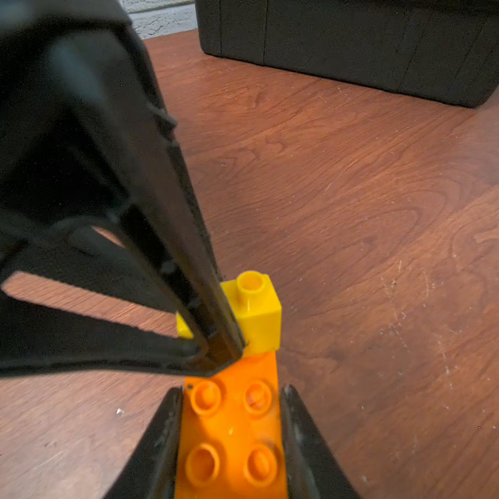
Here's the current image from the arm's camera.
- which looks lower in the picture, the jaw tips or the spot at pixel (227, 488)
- the spot at pixel (227, 488)
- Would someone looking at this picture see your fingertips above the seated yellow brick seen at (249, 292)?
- no
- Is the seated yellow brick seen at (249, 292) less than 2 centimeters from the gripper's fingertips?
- no
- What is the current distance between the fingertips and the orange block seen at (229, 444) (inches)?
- about 0.6 inches
